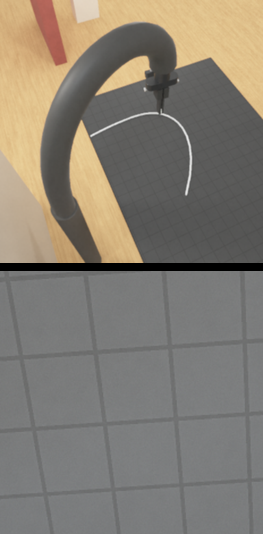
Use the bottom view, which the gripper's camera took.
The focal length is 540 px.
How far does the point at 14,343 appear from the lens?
29.9 cm

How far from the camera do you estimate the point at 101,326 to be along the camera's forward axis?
0.958 feet

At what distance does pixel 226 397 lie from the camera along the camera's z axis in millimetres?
294

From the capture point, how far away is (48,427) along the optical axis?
0.309 metres

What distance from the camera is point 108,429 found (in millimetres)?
305

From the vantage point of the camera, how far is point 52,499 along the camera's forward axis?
31.9 centimetres

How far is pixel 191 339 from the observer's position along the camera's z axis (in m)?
0.289
